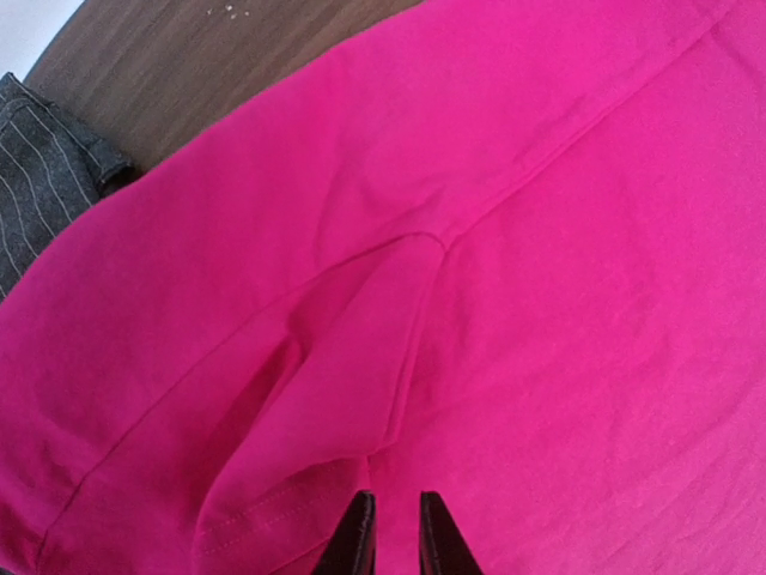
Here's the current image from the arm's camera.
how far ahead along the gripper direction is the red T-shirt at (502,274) 0.062 meters
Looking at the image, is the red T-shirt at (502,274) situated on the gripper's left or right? right
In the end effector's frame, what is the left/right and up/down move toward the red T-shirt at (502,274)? right: 0.035 meters; up: 0.040 meters
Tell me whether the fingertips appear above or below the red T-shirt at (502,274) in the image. below
